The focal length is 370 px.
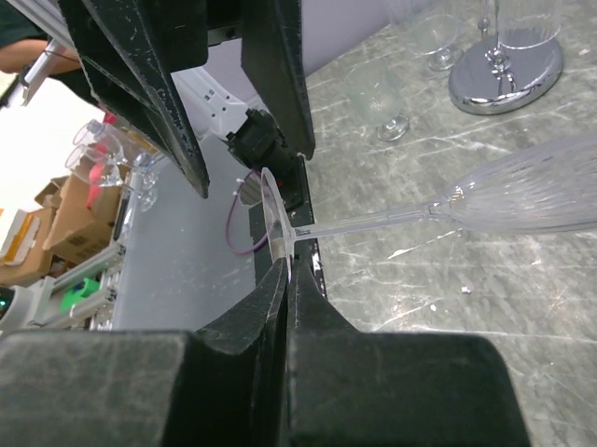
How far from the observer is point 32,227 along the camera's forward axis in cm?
195.1

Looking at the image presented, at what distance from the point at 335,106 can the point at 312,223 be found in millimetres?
260

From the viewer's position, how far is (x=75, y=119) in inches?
98.34

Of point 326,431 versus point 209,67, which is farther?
point 209,67

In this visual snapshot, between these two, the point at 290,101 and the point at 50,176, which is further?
the point at 50,176

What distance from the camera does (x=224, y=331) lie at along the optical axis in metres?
0.076

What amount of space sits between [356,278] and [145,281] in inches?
19.32

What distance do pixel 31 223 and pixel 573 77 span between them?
2358mm

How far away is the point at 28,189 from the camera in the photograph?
222.0 centimetres

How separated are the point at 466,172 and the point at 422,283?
16.5 centimetres

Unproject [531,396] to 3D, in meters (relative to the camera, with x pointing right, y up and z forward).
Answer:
(0.213, -0.165, 0.341)

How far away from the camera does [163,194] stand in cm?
90.6

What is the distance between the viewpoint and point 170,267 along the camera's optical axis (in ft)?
2.446

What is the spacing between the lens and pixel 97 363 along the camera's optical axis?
3.2cm

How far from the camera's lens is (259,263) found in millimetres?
612

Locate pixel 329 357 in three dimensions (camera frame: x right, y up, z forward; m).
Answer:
(0.002, -0.012, 0.032)

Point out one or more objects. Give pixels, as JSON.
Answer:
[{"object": "wine glass", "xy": [522, 196]}]
